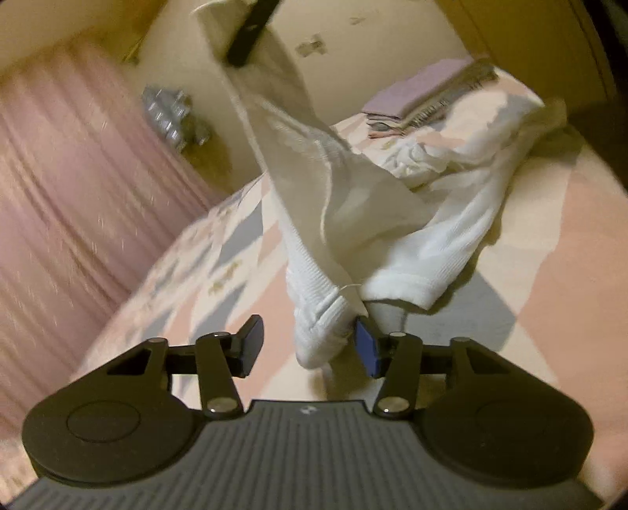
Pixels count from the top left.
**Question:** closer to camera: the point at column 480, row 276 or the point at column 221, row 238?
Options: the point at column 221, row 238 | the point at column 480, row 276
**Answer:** the point at column 480, row 276

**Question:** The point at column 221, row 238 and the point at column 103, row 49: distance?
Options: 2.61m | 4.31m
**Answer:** 2.61m

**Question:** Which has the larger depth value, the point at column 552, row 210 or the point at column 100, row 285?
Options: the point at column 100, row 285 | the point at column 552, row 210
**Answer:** the point at column 100, row 285

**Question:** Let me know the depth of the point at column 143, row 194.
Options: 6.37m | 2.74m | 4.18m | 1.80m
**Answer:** 1.80m

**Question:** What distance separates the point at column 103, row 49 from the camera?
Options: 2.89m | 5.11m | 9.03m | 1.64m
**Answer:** 1.64m

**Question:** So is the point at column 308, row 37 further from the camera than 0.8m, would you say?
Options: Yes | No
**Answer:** Yes

